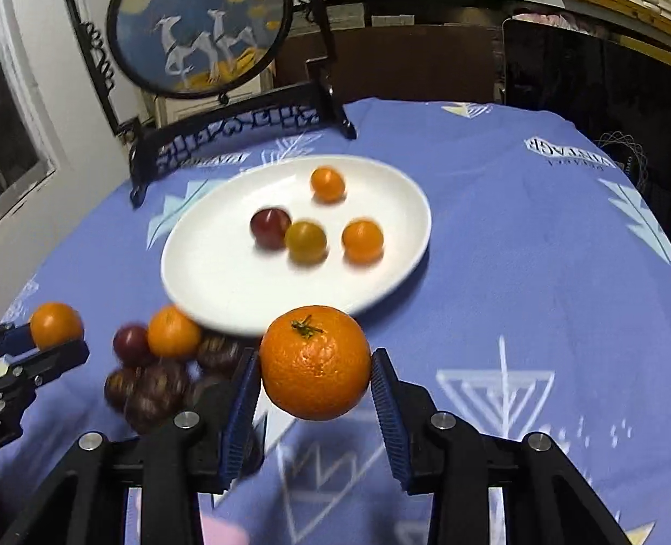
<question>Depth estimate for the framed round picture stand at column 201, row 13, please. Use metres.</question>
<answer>about 0.37 m</answer>
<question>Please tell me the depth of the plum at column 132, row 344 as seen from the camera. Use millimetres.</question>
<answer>about 225 mm</answer>
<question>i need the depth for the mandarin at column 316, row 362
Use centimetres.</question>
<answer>about 11 cm</answer>
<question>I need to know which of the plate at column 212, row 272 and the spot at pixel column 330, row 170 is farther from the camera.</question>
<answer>the spot at pixel column 330, row 170</answer>
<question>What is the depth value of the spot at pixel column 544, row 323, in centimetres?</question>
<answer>about 22 cm</answer>
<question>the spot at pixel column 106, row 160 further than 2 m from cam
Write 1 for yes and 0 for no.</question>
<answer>0</answer>
